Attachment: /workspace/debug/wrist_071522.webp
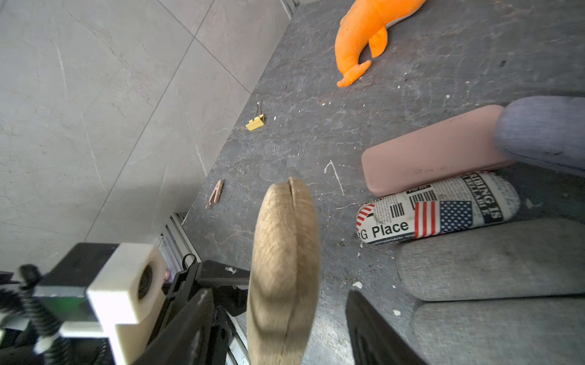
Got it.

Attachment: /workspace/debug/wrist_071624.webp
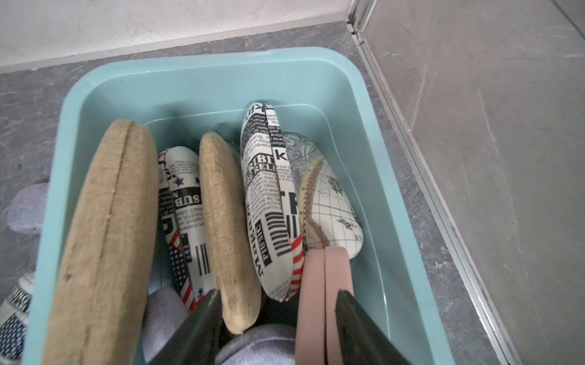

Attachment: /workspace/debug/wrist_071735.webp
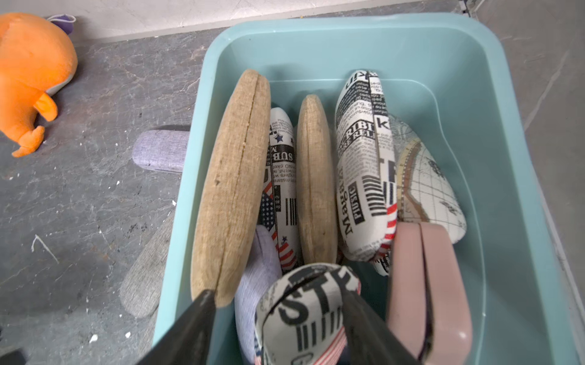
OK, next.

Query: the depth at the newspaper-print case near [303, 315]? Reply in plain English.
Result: That's 0.092 metres.
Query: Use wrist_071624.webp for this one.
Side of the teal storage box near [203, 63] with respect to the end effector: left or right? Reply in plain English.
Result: My answer: left.
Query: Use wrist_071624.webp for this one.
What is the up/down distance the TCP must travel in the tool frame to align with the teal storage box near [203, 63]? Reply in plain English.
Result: Shift 0.095 metres up to line up.
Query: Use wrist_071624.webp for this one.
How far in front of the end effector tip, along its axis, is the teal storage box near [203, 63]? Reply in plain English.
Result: Around 0.124 metres forward.
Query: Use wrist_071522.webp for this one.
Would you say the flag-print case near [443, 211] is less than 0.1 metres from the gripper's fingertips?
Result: no
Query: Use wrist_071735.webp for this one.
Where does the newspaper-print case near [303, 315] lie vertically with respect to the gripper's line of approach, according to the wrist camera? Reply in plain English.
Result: I'd say 0.003 metres down.
